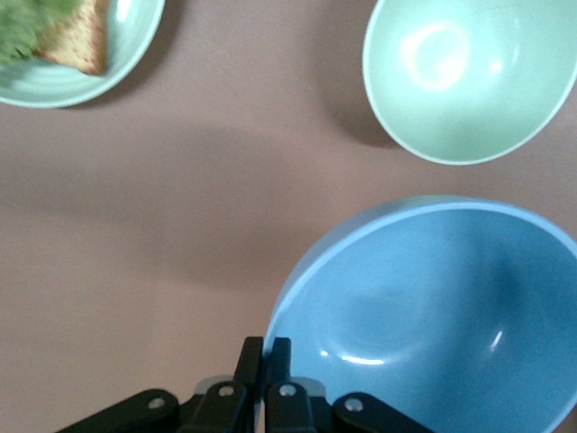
**Determine whether the point at (x=225, y=276) or the blue bowl @ (x=452, y=332) is closer to the camera.**
That would be the blue bowl @ (x=452, y=332).

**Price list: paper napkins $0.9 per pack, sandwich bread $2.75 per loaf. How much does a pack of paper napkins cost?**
$0.9 per pack

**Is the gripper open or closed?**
It is almost fully closed, with its two black fingers close together.

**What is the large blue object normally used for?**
holding or serving food

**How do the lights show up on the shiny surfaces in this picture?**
They show up as bright white reflections inside the bowls.

